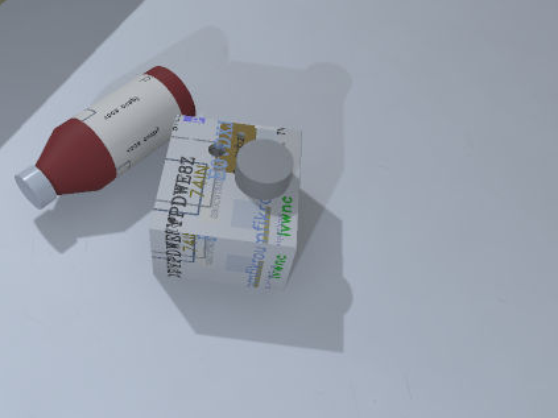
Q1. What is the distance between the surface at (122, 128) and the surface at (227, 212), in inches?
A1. 4.4 inches.

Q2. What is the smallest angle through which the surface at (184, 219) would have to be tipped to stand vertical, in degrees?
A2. 90°.

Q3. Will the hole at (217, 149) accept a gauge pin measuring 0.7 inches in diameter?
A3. No.

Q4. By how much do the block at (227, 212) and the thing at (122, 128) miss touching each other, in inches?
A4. 0.5 inches.

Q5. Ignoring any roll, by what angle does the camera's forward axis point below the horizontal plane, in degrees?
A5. 54°.

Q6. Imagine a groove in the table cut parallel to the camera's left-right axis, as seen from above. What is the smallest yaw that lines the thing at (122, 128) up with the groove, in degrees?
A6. 51°.

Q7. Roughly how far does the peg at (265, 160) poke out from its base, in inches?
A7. 0.7 inches.

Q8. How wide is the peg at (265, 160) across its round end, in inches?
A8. 1.5 inches.

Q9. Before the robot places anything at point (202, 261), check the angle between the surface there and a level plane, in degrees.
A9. 90°.

